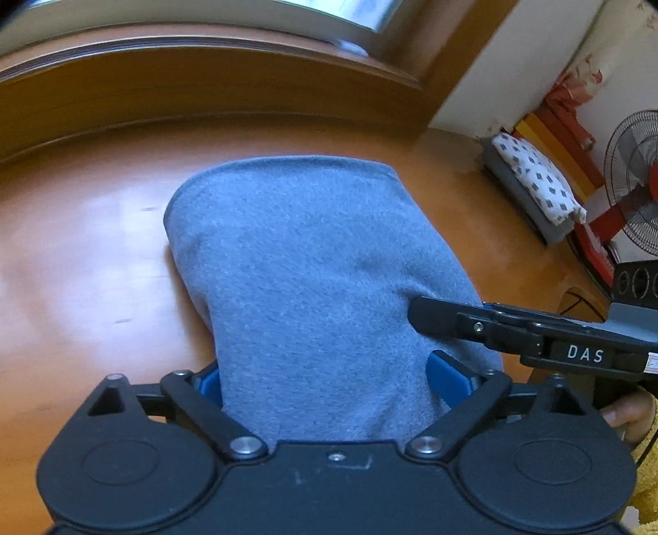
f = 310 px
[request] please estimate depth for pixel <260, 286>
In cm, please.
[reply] ~12.4 centimetres
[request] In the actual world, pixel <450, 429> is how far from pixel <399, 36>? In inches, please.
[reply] ~22.5 inches
